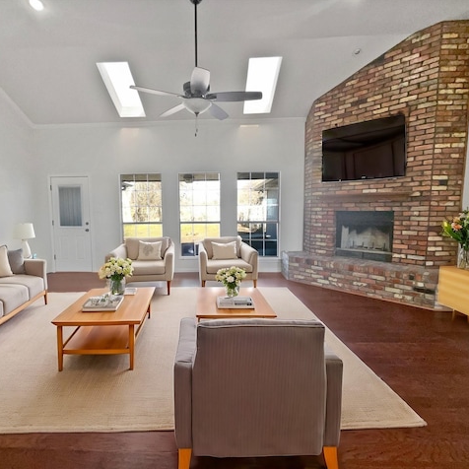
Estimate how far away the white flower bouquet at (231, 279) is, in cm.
341.6
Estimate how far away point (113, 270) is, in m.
3.41
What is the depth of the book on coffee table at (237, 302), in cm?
327.0
